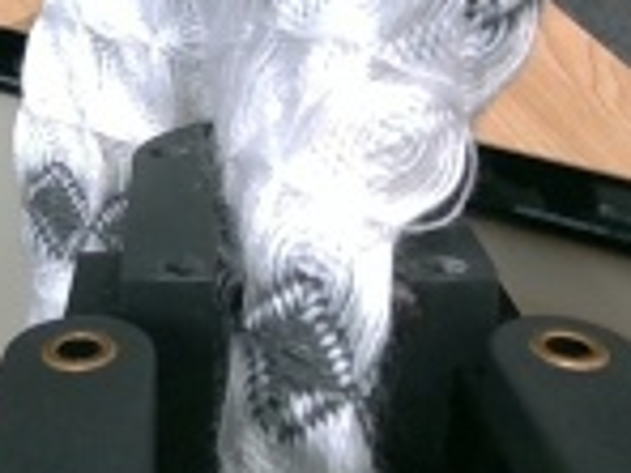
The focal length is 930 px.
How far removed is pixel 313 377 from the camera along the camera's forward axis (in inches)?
3.09

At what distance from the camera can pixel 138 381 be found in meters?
0.068

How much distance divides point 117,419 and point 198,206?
0.026m

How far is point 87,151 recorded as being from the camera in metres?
0.095

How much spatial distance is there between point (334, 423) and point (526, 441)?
1.6cm

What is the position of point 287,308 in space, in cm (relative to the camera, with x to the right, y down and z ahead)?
(-0.3, 0.6, 7.8)

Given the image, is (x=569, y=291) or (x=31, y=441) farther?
(x=569, y=291)

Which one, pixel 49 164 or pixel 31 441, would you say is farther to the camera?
pixel 49 164

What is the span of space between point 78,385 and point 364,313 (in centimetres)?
2.5

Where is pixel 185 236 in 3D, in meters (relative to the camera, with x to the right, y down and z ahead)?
(-0.012, 0.000, 0.081)

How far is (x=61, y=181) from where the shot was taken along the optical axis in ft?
0.318

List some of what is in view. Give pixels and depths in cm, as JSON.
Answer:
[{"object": "cloth", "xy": [338, 6], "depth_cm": 7.9}]

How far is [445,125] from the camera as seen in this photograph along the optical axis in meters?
0.082

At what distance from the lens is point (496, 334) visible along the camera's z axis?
0.078 meters

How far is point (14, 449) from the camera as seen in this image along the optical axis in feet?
0.200

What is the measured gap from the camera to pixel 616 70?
49.3 cm

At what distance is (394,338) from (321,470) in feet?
0.041
